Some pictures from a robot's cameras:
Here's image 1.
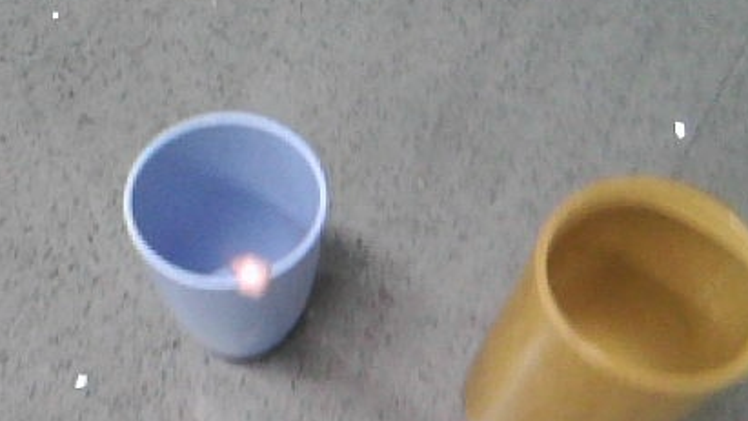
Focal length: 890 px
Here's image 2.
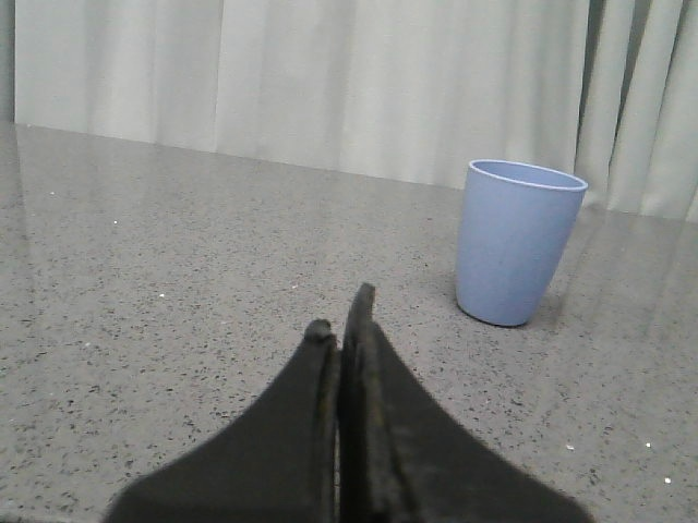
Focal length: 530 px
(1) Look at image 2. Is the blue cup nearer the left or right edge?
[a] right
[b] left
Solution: a
